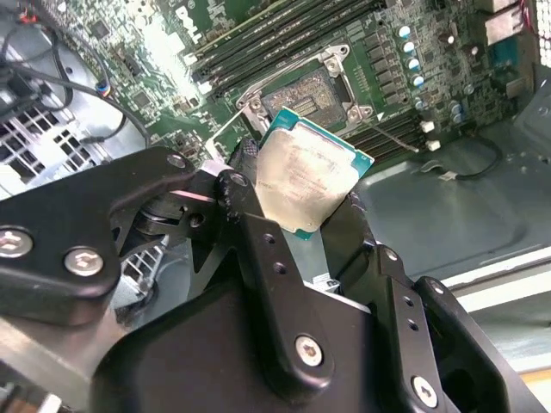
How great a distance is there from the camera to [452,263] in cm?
21.9

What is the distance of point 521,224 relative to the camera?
217mm

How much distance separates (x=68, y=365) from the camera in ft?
0.18

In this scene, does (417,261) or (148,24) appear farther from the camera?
(148,24)

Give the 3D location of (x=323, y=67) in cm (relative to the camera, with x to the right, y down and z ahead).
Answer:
(4.0, -11.0, 27.2)

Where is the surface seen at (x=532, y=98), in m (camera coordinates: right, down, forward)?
(0.191, -0.079, 0.249)

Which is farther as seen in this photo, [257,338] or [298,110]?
[298,110]

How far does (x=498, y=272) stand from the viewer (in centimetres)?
19.8

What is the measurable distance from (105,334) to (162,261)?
0.36 meters

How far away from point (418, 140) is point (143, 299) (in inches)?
12.00

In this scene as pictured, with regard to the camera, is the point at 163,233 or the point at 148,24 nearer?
the point at 163,233

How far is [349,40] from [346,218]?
0.18 metres

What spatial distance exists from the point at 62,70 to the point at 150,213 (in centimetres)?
24.7

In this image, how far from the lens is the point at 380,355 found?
7.7 centimetres

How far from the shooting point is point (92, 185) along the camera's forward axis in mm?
78

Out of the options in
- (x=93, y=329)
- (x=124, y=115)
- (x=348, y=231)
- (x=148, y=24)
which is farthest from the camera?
(x=124, y=115)

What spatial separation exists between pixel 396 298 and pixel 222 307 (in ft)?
0.16

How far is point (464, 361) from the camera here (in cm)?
9.2

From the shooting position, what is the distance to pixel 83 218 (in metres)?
0.07

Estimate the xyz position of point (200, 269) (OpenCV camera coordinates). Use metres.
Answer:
(-0.022, 0.020, 0.104)

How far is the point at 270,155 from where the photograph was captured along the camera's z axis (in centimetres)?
13.8

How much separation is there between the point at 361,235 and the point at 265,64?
194 millimetres

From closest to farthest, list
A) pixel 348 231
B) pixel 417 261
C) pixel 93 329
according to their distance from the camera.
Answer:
pixel 93 329
pixel 348 231
pixel 417 261
